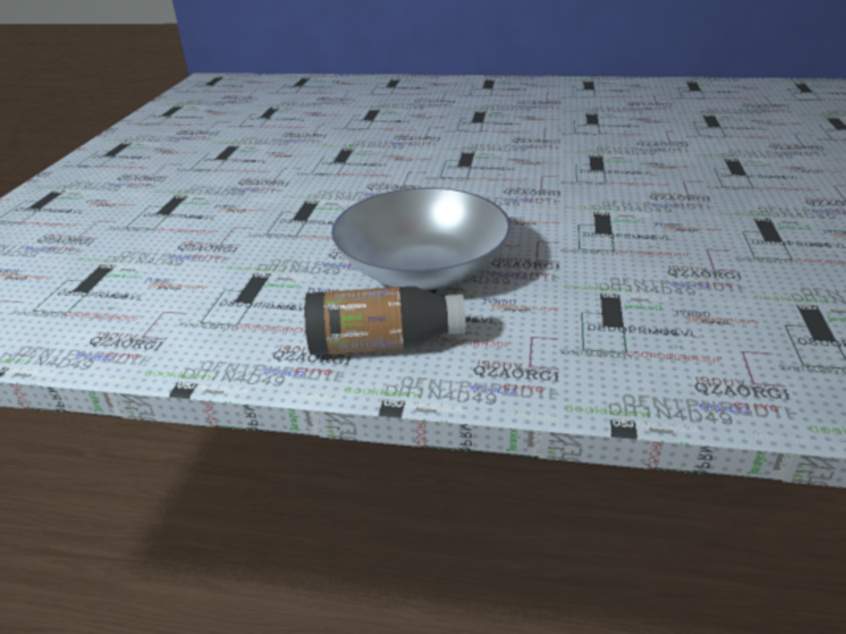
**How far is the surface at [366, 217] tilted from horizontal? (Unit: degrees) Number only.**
58

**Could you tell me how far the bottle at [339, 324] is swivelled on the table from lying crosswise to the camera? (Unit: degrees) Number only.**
4

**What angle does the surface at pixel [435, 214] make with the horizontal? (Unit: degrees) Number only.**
51

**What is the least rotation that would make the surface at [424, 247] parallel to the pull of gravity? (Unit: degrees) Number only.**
87

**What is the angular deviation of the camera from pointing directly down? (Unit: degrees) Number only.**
55

